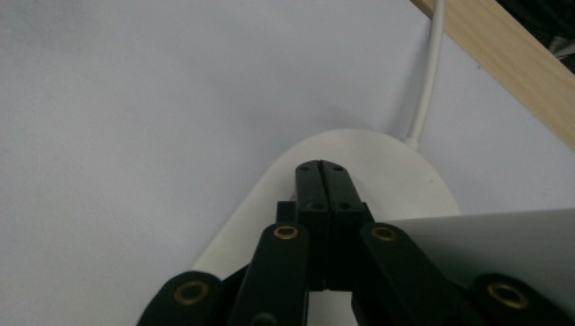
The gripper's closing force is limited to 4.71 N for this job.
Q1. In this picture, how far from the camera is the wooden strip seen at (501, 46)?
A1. 22.2 centimeters

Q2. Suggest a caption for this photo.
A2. A closed black gripper hovers over a pale surface with a rounded white object on it.

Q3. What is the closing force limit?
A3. 4.71 N

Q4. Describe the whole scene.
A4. A black gripper with brass-coloured rings points at a rounded white object on a plain, pale surface. Something thin and white runs from that object toward a light wooden edge, with a dark area in the corner beyond. A smooth, pale shape also comes in from the right.

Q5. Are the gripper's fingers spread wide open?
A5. No, the fingers are closed together.

